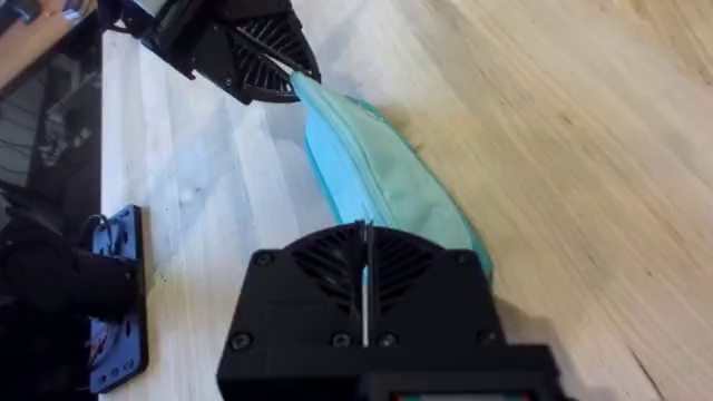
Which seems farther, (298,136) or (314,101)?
(298,136)

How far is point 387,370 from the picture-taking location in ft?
0.32

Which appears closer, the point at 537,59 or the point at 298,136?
the point at 537,59

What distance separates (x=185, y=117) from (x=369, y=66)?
264 millimetres

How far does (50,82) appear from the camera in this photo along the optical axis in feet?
10.01

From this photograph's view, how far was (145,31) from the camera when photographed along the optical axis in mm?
321

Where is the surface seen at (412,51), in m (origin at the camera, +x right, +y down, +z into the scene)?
(0.050, -0.139, 0.397)

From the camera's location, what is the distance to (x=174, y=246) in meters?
0.44

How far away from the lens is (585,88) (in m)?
0.31

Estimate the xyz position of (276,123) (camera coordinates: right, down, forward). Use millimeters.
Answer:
(-93, -78, 446)

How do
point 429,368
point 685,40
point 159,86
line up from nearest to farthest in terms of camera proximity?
1. point 429,368
2. point 685,40
3. point 159,86

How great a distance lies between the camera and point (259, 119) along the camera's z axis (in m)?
0.46

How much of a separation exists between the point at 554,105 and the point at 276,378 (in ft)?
0.97

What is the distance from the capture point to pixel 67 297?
376 millimetres

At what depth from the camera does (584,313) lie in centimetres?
25.5

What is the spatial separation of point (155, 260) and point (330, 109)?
0.30m

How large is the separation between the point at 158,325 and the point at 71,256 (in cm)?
10.4

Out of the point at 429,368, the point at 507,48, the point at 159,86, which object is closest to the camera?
the point at 429,368

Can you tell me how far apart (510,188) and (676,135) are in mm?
109

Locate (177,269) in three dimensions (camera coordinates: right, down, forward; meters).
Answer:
(-0.194, 0.079, 0.429)

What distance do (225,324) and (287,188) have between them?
139 mm

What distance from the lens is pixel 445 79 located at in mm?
368

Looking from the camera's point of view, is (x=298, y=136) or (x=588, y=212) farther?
(x=298, y=136)
